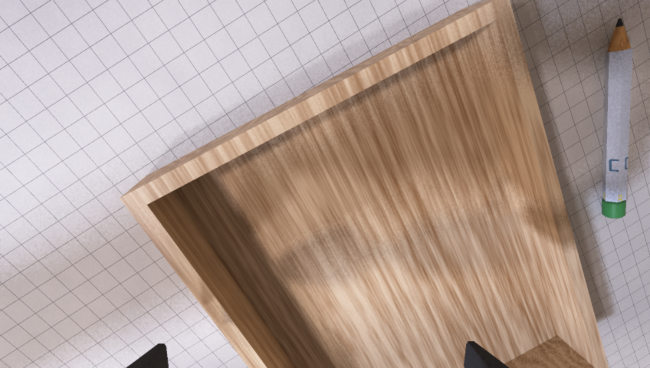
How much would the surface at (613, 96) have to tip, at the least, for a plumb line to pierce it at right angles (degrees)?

60°

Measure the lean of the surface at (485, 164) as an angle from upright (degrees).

90°

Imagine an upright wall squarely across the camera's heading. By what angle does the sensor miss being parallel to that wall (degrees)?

71°

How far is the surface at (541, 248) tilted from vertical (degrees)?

0°

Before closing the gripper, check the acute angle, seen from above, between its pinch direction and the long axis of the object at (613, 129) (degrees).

76°

